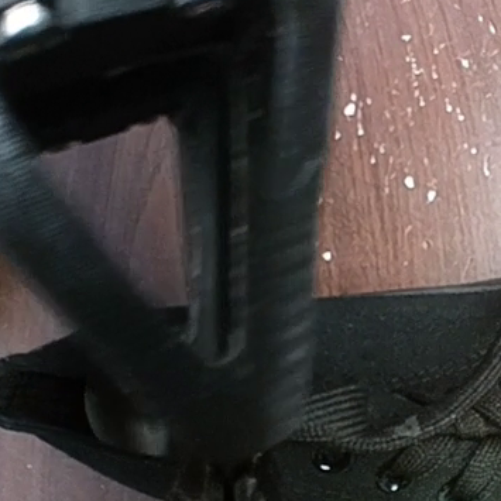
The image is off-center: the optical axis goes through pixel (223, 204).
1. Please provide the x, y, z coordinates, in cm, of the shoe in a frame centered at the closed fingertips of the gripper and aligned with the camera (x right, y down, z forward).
6.3, -0.4, 0.3
